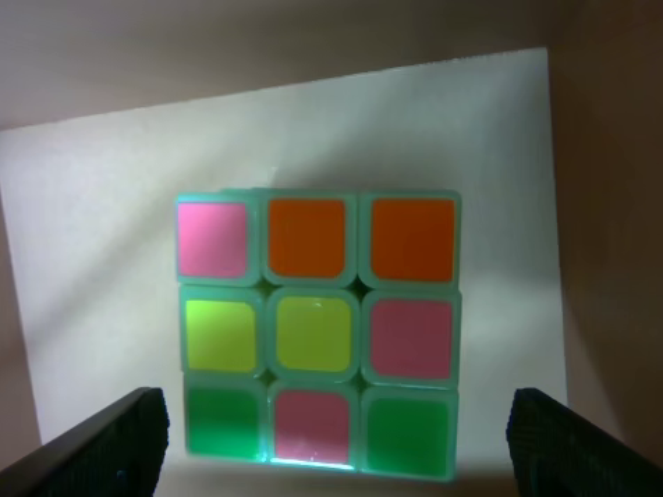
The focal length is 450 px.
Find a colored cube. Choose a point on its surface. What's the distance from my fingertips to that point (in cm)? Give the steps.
Where the fingertips would meet: at (329, 414), depth ≈ 9.5 cm
Colored cube: at (410, 319), depth ≈ 8.5 cm
Forward = object depth − fingertip depth = 8.5 − 9.5 = -1.0 cm
Right of the fingertips ≈ 1.5 cm
Down from the fingertips ≈ -2.1 cm
Straight-line distance = √(forward² + right² + down²) = √((-1.0)² + 1.5² + (-2.1)²) = 2.8 cm
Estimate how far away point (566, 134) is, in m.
0.120
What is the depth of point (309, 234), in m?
0.087
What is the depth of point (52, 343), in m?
0.166
